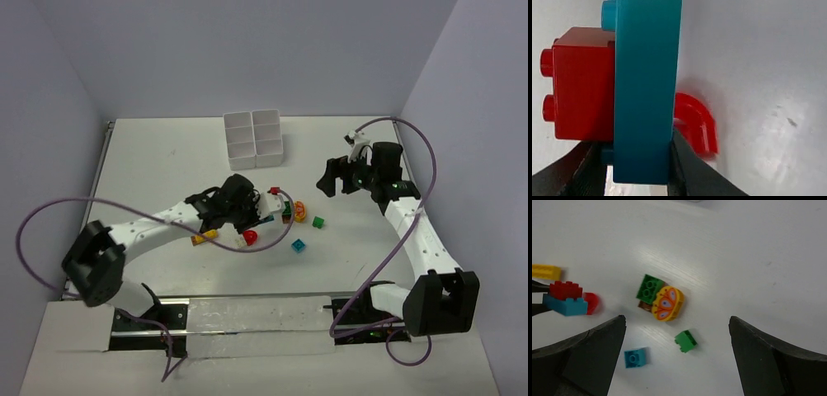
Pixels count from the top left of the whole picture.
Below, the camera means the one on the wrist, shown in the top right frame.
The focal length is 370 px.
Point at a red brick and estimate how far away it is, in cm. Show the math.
Pixel: (582, 83)
Endpoints: (553, 84), (613, 84)
Apparent size = 613 - 553 = 60 px
True size ≈ 1.9 cm
Depth = focal length * true size / apparent size = 370 * 1.9 / 60 = 11.7 cm
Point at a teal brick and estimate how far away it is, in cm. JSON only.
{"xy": [648, 78], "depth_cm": 11.3}
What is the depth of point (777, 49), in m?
0.220
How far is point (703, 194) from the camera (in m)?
0.081
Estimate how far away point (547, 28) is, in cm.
24.4
